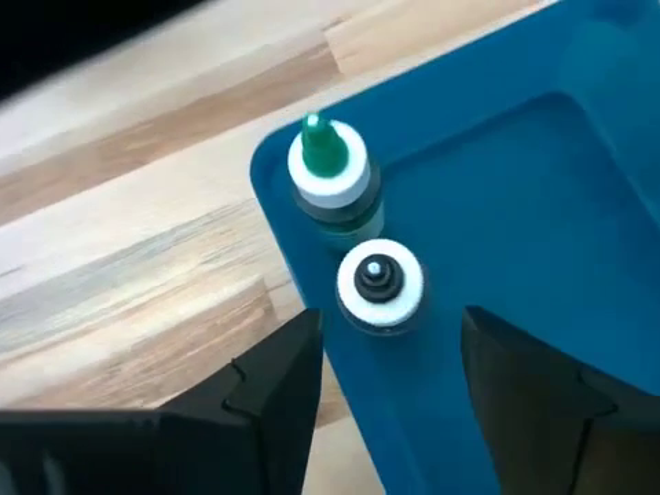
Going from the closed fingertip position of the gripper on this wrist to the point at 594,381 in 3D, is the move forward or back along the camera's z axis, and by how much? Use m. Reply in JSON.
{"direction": "back", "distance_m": 0.044}

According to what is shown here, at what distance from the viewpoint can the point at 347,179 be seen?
0.15 m

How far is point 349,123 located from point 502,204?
0.321ft

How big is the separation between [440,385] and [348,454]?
59 millimetres

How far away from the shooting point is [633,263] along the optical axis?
0.22 metres

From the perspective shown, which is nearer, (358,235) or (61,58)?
(358,235)

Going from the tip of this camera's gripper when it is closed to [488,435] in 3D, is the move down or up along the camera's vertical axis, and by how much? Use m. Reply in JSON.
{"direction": "down", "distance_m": 0.017}

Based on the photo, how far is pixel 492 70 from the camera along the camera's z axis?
0.21 metres

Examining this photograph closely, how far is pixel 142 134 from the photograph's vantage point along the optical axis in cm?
28.1

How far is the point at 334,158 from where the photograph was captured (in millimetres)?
146

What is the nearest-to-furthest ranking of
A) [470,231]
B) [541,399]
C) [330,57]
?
[541,399] → [470,231] → [330,57]

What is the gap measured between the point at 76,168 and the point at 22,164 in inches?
1.50

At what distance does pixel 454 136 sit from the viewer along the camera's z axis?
248mm

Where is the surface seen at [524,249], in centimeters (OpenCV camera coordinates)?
(10.4, 0.1, 23.1)

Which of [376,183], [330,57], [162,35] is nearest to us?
[376,183]

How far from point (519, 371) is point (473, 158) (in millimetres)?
192

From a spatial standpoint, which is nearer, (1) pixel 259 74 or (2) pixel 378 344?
(2) pixel 378 344

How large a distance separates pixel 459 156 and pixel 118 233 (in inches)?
8.02

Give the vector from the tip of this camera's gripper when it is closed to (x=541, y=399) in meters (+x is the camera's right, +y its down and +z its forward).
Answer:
(0.016, 0.003, -0.042)

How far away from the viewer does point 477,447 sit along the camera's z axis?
0.22 meters

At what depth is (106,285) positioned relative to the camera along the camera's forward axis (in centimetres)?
26.5

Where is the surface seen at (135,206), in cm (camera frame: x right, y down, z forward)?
(-11.6, -2.4, 27.2)

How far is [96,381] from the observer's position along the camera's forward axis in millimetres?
255

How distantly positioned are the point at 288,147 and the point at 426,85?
0.07 m

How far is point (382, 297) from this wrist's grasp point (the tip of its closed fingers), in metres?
0.03

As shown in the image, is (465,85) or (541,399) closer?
(541,399)

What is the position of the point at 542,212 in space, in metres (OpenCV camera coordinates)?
(0.114, -0.019, 0.233)
